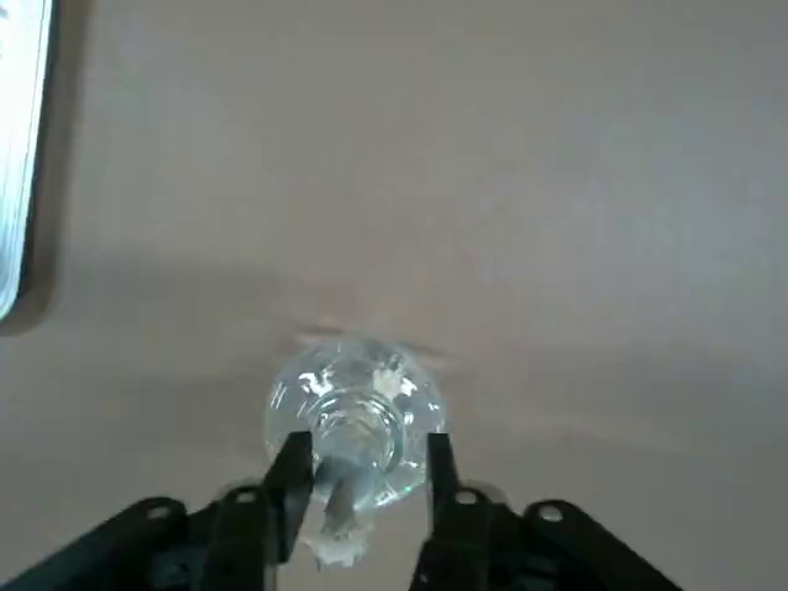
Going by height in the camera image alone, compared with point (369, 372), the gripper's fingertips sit lower.
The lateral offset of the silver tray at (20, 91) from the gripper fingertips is 171 mm to the left.
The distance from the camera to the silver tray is 225 mm.
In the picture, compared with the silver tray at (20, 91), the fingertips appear lower.
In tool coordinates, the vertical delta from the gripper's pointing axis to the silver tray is 140 mm up.
